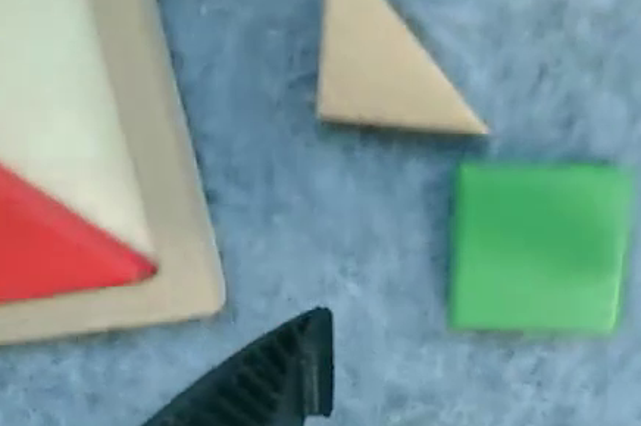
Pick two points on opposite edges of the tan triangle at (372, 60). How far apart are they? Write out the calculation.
True span ~ 2.3 cm
Endpoints: (316, 104), (410, 31)
Apparent span = sqrt((410 - 316)**2 + (104 - 31)**2) = 119 px
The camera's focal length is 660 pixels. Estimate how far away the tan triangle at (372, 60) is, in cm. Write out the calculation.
Depth = focal length * true span / apparent span = 660 * 2.3 / 119 = 12.8 cm
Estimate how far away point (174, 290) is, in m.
0.144
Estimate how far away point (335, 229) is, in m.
0.146
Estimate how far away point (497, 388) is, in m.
0.155
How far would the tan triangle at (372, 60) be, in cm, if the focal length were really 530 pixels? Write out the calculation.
Depth = focal length * true span / apparent span = 530 * 2.3 / 119 = 10.2 cm
